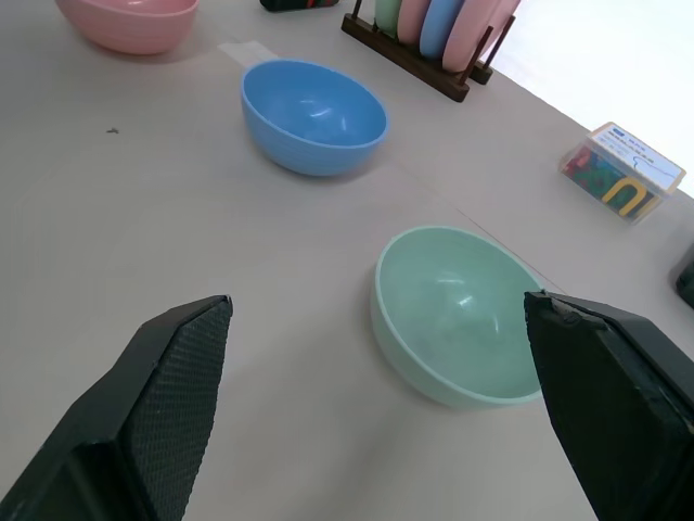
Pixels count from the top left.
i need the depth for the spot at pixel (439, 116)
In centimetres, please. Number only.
55
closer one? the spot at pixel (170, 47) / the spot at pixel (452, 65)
spot at pixel (170, 47)
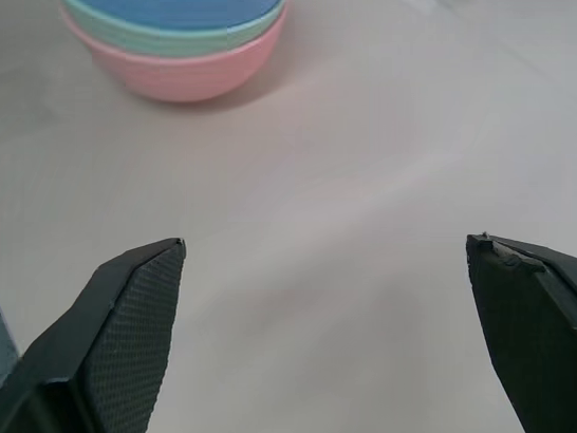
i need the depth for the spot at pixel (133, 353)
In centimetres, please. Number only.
7
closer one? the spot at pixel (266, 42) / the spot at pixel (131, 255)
spot at pixel (131, 255)
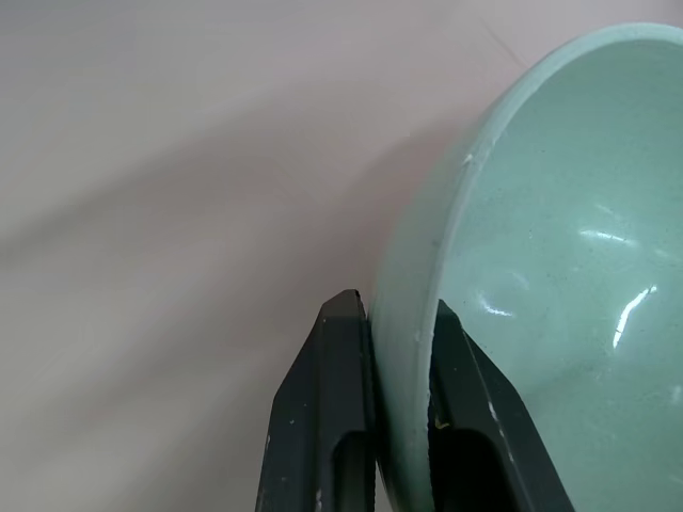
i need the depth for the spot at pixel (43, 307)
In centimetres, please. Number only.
10
